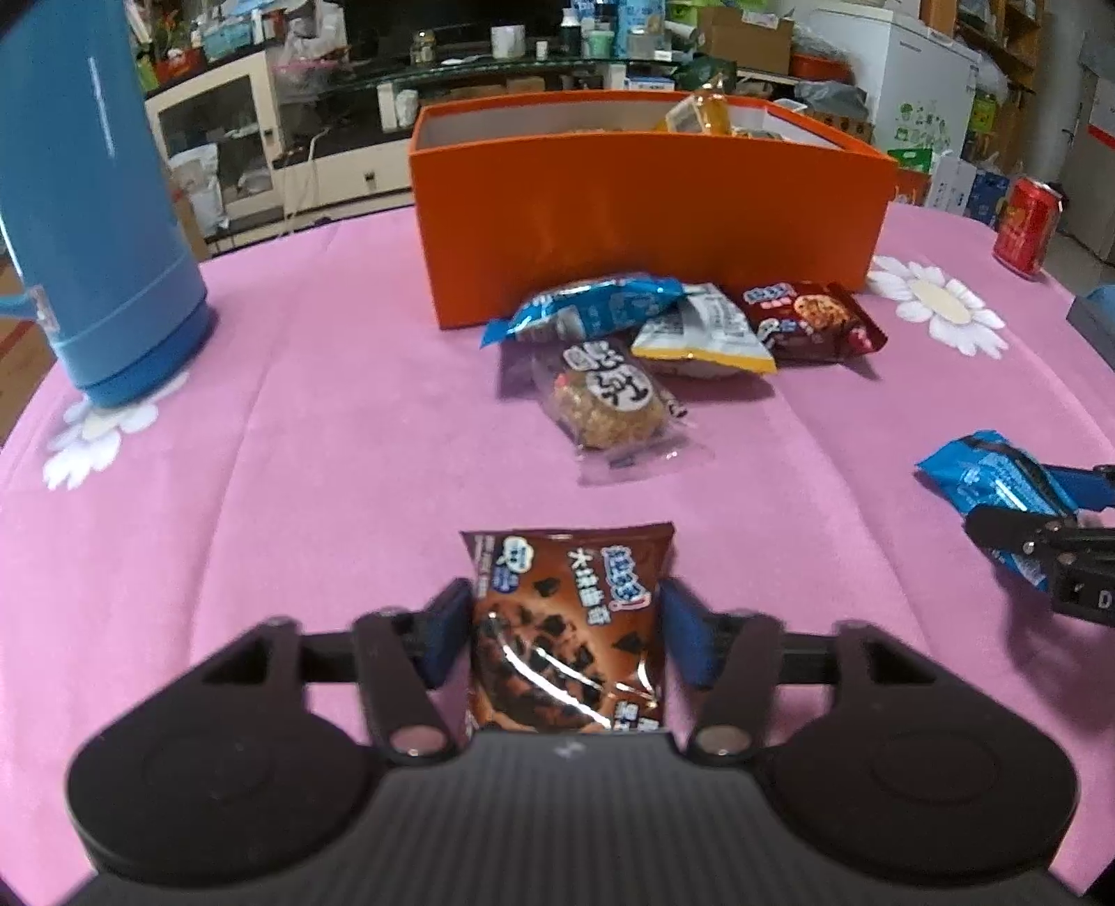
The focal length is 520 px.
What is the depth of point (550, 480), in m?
0.204
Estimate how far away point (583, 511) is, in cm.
19.4
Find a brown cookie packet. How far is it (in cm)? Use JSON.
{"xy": [812, 318], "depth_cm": 24.0}
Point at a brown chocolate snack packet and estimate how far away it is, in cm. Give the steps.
Location: (568, 628)
Endpoints: (471, 634), (661, 626)
Apparent span = sqrt((661 - 471)**2 + (634 - 626)**2) = 190 px
Real span ~ 5.0 cm
Distance from the camera = focal length * real span / apparent span = 520 * 5.0 / 190 = 13.7 cm
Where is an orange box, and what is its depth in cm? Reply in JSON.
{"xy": [649, 217], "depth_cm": 24.7}
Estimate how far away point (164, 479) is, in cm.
20.5
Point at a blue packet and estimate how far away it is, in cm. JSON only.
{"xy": [593, 307], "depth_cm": 22.0}
